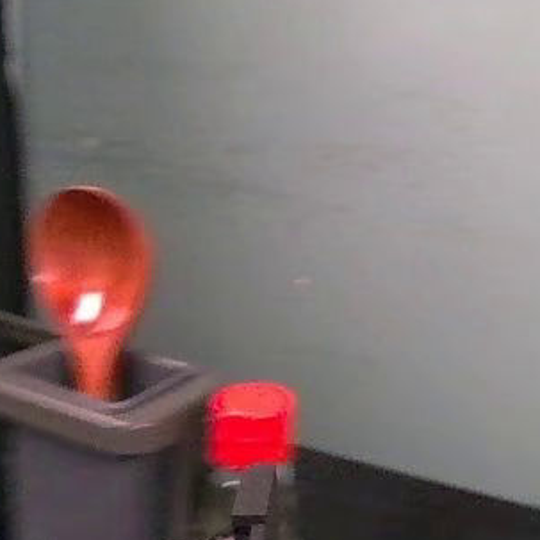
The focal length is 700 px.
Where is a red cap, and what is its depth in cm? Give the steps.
Pixel: (252, 419)
Opposite edges: (210, 423), (293, 427)
Apparent span = √((293 - 210)² + (427 - 423)²) = 83 px
Actual span ≈ 3.1 cm
Distance = focal length · actual span / apparent span = 700 · 3.1 / 83 = 26.1 cm
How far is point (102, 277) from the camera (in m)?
0.318
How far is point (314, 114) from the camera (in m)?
0.823
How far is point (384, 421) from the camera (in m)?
0.868
